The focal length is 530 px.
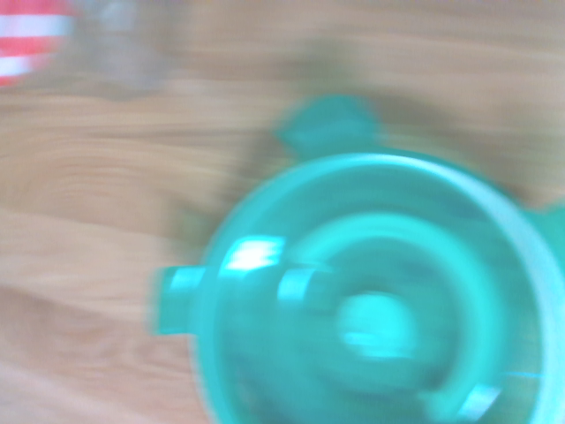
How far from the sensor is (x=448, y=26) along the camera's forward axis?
234mm

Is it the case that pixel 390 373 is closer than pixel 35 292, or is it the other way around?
pixel 390 373

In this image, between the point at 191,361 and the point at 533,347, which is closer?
the point at 533,347

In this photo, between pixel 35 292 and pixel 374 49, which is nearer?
pixel 374 49

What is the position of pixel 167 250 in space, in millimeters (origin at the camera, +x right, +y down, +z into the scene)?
(-64, 21, 300)

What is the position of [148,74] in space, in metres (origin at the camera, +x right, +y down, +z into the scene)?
(-0.074, -0.077, 0.297)

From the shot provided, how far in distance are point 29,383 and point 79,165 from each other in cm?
14.9

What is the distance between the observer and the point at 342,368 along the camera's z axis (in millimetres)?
248

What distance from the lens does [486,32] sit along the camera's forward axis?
0.23 meters

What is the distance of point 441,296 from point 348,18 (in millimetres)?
134

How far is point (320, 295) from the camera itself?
0.822ft

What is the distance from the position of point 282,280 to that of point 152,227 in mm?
93

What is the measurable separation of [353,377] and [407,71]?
0.14 metres

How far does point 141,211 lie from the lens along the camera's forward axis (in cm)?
30.5

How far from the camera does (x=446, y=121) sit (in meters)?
0.24

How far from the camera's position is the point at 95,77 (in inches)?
12.29

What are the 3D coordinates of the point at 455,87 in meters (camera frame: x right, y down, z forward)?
(0.075, -0.055, 0.234)

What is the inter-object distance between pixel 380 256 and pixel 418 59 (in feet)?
0.29

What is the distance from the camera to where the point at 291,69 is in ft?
0.87

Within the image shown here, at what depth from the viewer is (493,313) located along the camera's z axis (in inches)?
8.74
